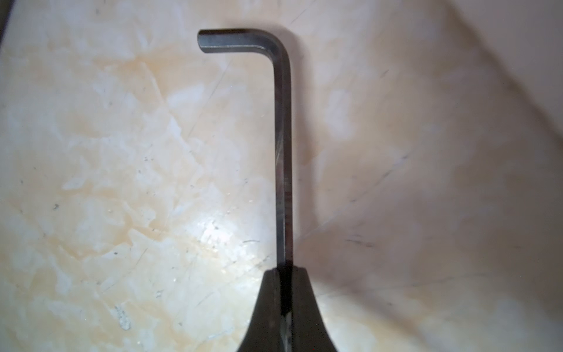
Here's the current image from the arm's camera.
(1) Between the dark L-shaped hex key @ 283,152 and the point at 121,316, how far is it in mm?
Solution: 144 mm
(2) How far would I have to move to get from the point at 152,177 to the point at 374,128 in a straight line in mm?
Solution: 127 mm
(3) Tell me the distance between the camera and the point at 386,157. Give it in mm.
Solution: 98 mm
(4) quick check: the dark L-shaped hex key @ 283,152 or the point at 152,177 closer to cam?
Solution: The dark L-shaped hex key @ 283,152
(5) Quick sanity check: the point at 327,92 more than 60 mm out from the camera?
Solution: Yes
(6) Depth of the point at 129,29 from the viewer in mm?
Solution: 114 mm
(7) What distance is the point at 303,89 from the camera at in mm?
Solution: 102 mm
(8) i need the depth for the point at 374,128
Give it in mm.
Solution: 98 mm
